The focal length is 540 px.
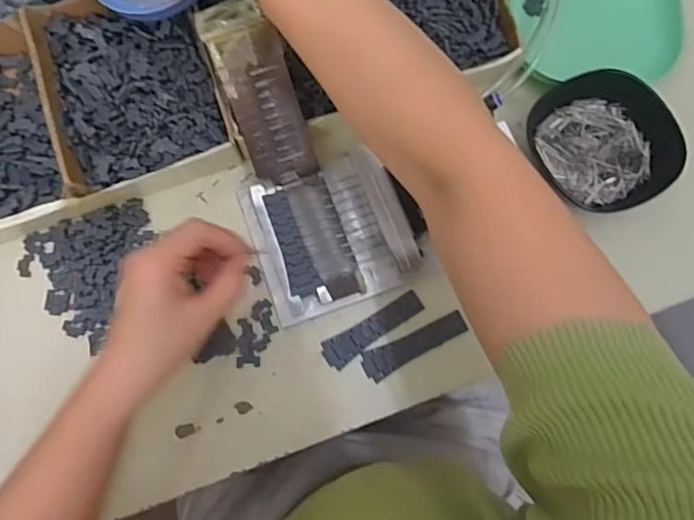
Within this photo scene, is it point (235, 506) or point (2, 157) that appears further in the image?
point (235, 506)

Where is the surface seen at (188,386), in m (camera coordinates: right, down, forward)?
(-0.122, 0.097, 0.418)

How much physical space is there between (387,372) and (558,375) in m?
0.18

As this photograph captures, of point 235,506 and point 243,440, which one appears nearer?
point 243,440

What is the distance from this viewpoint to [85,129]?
405 mm

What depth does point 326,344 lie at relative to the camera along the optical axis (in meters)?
0.42

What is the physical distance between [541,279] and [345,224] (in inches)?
7.56

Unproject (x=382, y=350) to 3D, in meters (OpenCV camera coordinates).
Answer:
(0.027, 0.070, 0.423)

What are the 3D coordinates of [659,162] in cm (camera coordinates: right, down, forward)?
(24.0, -7.5, 42.2)

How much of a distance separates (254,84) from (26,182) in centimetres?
19.8

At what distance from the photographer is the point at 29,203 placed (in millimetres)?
408

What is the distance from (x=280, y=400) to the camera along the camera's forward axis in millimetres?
418

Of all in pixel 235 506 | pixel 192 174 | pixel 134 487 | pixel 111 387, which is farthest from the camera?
pixel 235 506

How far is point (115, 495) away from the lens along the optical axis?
0.40m

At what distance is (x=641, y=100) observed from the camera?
42.6 centimetres

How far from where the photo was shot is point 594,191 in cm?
42.5

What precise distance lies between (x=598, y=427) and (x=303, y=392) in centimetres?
23.1

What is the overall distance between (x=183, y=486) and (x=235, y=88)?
0.29m

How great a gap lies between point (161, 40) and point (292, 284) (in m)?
0.23

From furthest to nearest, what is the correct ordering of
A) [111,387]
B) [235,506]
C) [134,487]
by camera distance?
[235,506]
[134,487]
[111,387]

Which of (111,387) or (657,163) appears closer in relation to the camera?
(111,387)

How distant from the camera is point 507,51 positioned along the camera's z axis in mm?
433

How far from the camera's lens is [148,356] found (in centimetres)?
32.2
